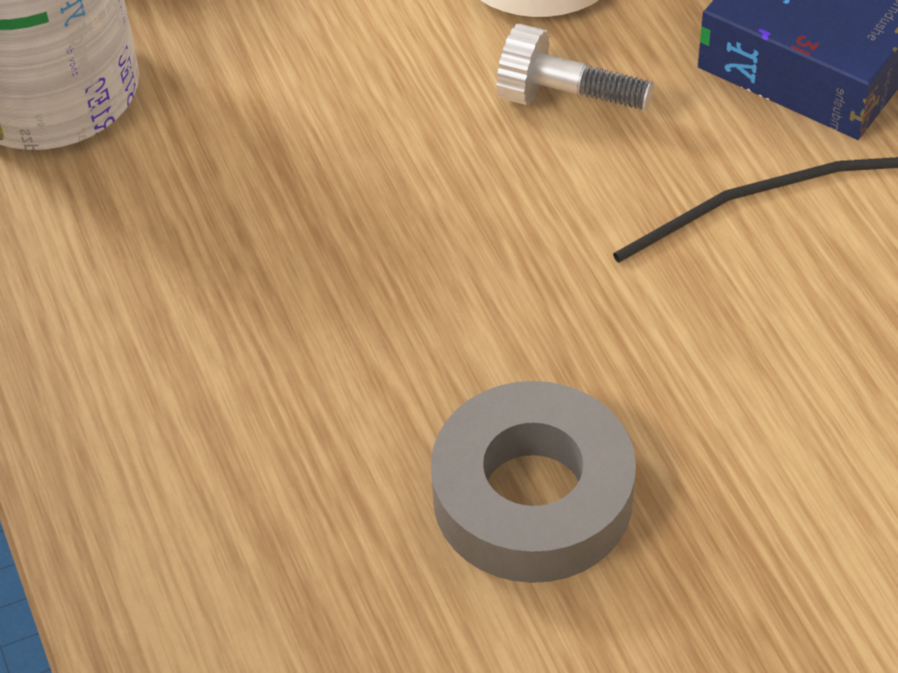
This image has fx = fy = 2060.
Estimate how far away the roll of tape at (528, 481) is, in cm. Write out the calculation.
True span ≈ 6.4 cm
Edge pixels: (432, 481), (634, 481)
Span in pixels = 634 − 432 = 202 px
Distance from the camera = focal length × true span / span in pixels = 2060 × 6.4 / 202 = 65.3 cm
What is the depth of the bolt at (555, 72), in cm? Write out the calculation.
True span ≈ 5.7 cm
Edge pixels: (501, 59), (651, 96)
Span in pixels = √((651 − 501)² + (96 − 59)²) = 154 px
Distance from the camera = focal length × true span / span in pixels = 2060 × 5.7 / 154 = 76.2 cm
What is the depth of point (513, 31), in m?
0.764
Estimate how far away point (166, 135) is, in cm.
77.6
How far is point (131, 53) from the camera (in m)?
0.771
